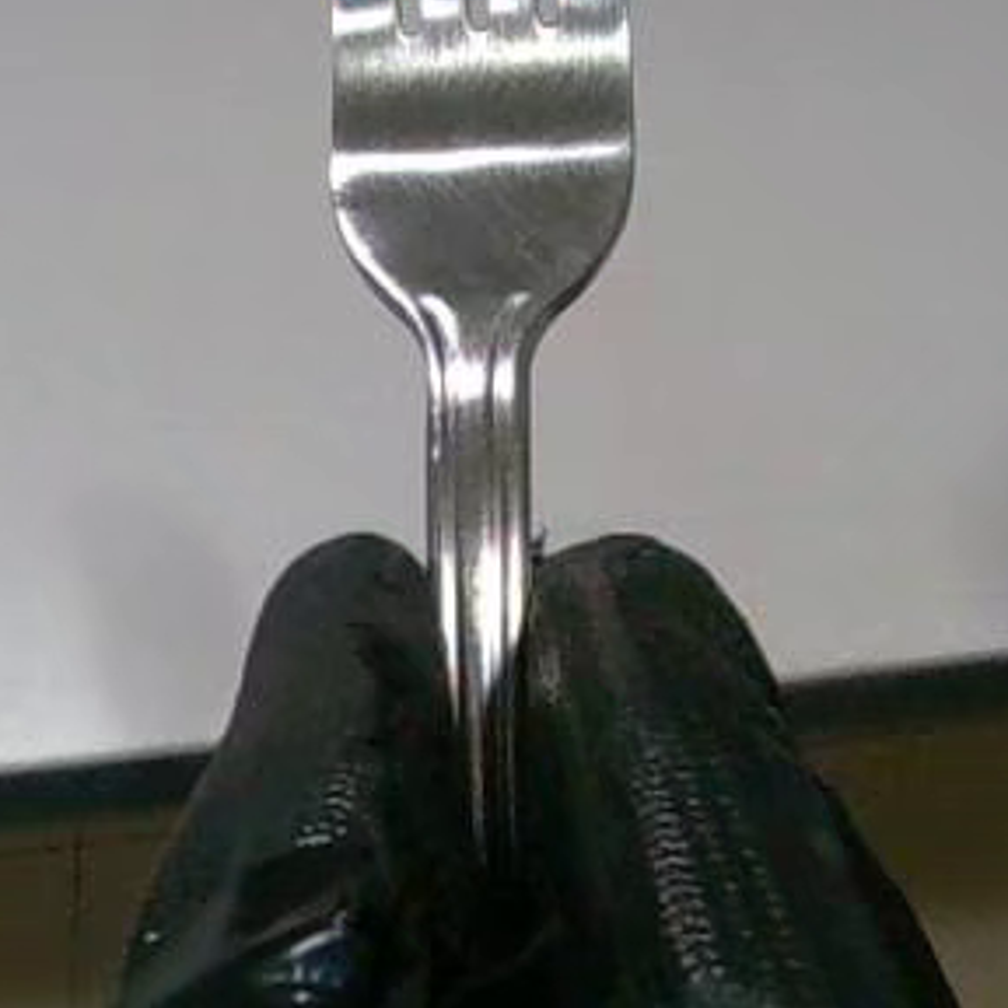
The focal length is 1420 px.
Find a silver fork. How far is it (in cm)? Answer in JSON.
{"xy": [484, 201], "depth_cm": 11.4}
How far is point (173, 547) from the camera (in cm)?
24.8
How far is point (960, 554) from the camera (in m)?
0.230
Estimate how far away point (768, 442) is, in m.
0.255
